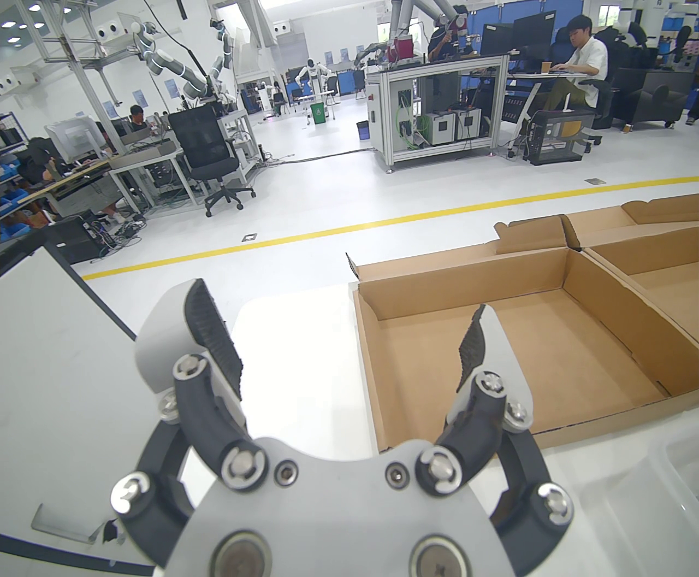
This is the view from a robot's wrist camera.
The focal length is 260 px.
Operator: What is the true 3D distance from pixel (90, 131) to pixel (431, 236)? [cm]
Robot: 419.2 centimetres.
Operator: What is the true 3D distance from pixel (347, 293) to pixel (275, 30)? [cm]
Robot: 739.4 centimetres.
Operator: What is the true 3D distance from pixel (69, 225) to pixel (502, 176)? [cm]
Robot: 420.3 centimetres.
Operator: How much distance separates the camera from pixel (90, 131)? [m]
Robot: 2.936 metres.
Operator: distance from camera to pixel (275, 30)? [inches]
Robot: 203.0 inches.
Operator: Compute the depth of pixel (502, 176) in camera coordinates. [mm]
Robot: 2366 millimetres.
